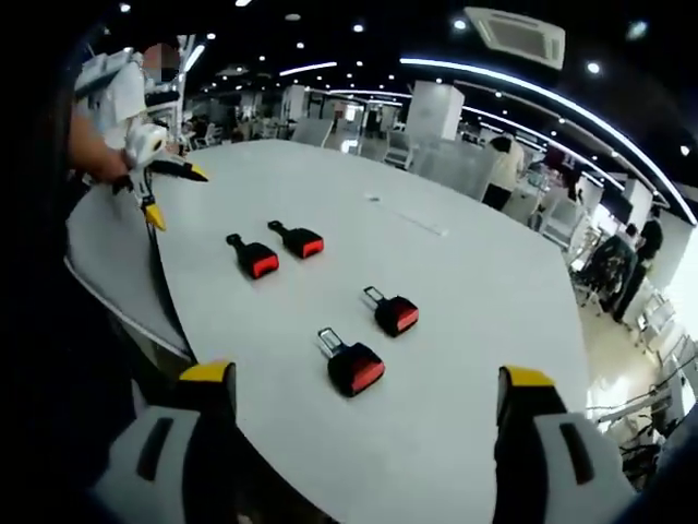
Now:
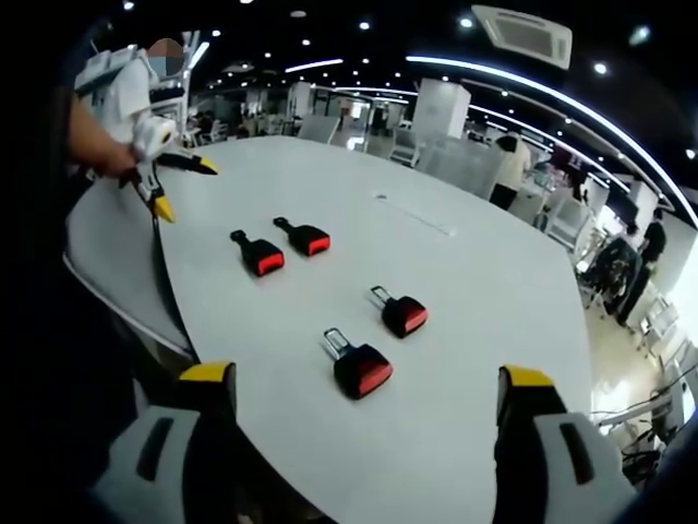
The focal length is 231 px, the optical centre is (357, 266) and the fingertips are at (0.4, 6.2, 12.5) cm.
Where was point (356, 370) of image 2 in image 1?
[349, 369]
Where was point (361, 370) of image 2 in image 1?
[354, 368]
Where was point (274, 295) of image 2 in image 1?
[269, 297]
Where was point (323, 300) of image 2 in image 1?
[317, 301]
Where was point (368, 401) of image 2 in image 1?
[362, 399]
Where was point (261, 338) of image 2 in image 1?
[257, 339]
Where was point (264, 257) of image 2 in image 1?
[259, 259]
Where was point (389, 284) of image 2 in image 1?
[382, 284]
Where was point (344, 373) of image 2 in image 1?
[337, 372]
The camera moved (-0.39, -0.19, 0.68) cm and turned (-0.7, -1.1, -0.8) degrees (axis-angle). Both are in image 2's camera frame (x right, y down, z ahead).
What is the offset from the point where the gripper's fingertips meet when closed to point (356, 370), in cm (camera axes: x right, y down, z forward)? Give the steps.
In image 1: (349, 369)
Lens distortion: small
Without the rotation = (349, 369) rotated by (0.7, 1.1, 0.8) degrees = (352, 365)
Disparity in y = 365 − 370 = -5 px, too small to triangulate
Depth ≈ 21.2 cm
Right of the camera ≈ -0.1 cm
Down from the camera ≈ 10.4 cm
Offset = (right, down, depth) − fingertips = (-0.1, 10.4, 21.2) − (0.4, 6.2, 12.5) = (-0.5, 4.2, 8.7) cm
Would closing now pinch that exact spot? no
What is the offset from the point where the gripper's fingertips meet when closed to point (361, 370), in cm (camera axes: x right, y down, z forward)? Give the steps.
In image 1: (354, 368)
Lens distortion: small
Without the rotation = (354, 368) rotated by (0.7, 1.1, 0.8) degrees = (357, 365)
Disparity in y = 365 − 370 = -5 px, too small to triangulate
Depth ≈ 21.1 cm
Right of the camera ≈ 0.4 cm
Down from the camera ≈ 10.3 cm
Offset = (right, down, depth) − fingertips = (0.4, 10.3, 21.1) − (0.4, 6.2, 12.5) = (0.0, 4.1, 8.6) cm
Would closing now pinch that exact spot? no
